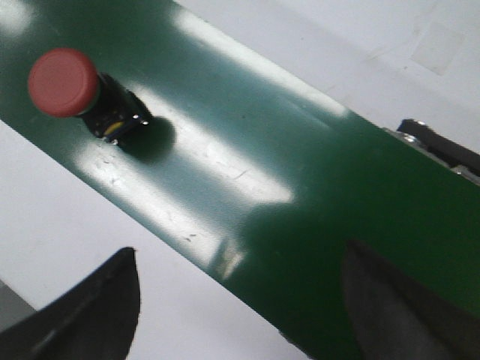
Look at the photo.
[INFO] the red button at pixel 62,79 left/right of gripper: Left
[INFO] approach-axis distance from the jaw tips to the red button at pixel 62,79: 8cm
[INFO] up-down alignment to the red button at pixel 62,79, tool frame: 5cm up
